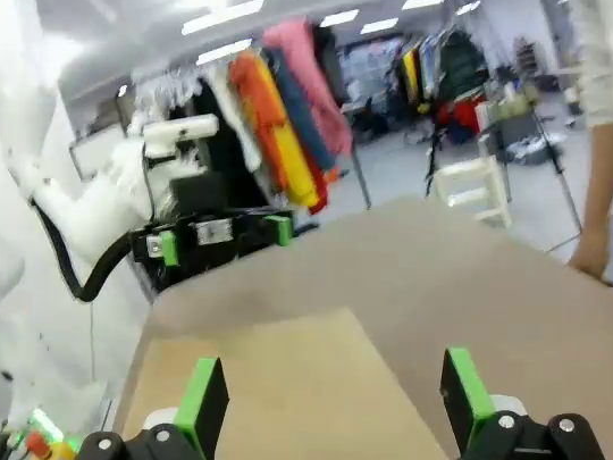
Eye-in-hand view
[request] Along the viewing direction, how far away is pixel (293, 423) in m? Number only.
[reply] 0.24
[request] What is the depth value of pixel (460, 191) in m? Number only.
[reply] 2.56
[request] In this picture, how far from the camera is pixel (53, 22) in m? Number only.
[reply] 2.62
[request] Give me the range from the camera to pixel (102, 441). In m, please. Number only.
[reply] 0.09
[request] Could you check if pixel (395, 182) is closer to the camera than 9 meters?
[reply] yes
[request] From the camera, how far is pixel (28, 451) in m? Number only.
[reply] 0.56
